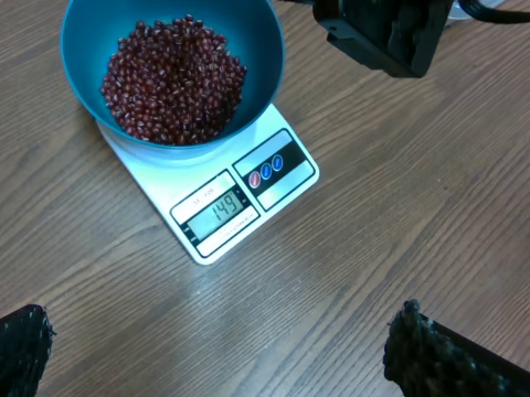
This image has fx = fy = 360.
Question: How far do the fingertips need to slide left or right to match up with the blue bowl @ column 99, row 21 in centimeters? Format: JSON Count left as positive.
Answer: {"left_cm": 10.3}

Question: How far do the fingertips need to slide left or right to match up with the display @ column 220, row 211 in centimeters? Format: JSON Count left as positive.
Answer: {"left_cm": 0.5}

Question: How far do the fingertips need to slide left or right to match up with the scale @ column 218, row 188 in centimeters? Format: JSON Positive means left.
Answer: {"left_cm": 0.7}

